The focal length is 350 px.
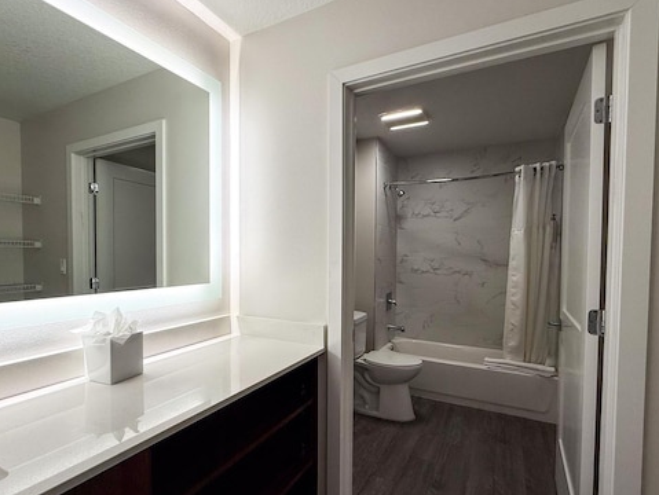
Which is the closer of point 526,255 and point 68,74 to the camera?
point 68,74

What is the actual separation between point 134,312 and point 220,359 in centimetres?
41

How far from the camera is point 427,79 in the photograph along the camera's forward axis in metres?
1.53

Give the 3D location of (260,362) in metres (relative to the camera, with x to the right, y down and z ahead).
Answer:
(-0.27, 0.45, 1.33)

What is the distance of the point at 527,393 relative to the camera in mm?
2769

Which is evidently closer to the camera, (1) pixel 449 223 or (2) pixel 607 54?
(2) pixel 607 54

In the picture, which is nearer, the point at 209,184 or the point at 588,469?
the point at 588,469

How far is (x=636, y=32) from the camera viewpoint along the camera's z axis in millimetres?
1145

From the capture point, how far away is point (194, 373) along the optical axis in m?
1.19

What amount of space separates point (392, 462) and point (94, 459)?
1.94 metres

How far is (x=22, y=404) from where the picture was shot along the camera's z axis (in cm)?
91

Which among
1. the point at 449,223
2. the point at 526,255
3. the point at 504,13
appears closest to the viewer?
the point at 504,13

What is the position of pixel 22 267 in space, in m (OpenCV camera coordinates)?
(-1.02, 0.07, 1.08)

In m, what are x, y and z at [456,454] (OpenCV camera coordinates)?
(0.80, 1.34, 2.26)

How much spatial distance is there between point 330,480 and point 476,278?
2.64m

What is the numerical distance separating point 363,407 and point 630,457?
1926mm

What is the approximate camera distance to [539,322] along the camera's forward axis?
2.93 metres

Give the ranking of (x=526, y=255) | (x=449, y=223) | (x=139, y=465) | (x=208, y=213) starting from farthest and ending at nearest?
(x=449, y=223), (x=526, y=255), (x=208, y=213), (x=139, y=465)

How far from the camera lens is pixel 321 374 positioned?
1.58m

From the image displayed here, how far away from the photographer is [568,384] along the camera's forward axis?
5.45ft

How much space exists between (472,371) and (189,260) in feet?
7.99

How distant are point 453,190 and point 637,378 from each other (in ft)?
9.18

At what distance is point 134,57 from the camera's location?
1.43 m
